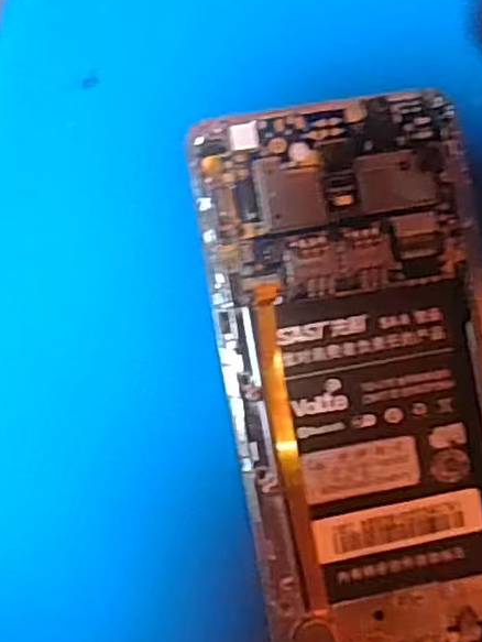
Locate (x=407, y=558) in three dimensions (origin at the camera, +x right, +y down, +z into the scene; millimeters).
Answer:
(40, 59, 192)

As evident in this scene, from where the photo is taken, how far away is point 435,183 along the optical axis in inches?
7.59

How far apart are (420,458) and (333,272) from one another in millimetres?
52

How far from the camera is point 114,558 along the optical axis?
0.609 ft

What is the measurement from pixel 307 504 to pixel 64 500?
0.198 ft

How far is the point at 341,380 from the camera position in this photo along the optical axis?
0.619ft

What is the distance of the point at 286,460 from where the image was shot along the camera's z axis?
0.182 metres

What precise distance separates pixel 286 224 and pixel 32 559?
0.104 metres

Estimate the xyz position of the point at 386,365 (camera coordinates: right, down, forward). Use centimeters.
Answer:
(3.6, 1.1, 19.1)

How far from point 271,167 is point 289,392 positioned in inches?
2.17

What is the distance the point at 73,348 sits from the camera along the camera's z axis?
0.188 metres

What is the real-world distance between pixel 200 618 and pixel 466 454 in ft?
0.254

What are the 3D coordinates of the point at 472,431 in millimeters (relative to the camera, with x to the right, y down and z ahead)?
(57, 28, 196)

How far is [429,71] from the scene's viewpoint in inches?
8.02

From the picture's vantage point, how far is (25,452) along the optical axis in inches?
7.28

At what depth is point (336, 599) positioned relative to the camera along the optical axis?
18.6 cm

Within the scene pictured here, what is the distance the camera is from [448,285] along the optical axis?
0.194m
